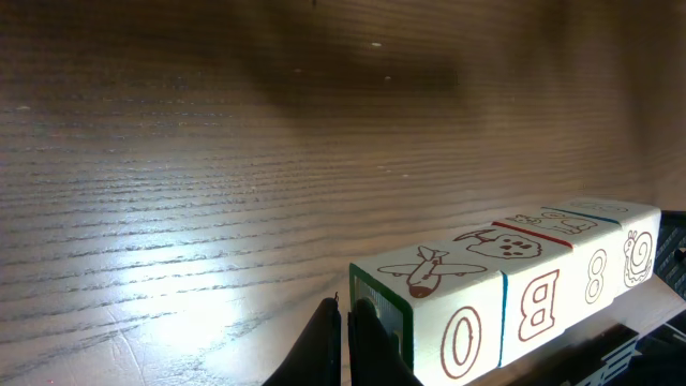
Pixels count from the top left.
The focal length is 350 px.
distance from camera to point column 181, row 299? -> Around 16.6 centimeters.
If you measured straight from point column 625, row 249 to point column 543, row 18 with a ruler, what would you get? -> Roughly 17.6 centimeters.
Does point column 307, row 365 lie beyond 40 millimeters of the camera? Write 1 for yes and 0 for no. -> 1
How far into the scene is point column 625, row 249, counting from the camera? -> Roughly 12.1 centimeters.
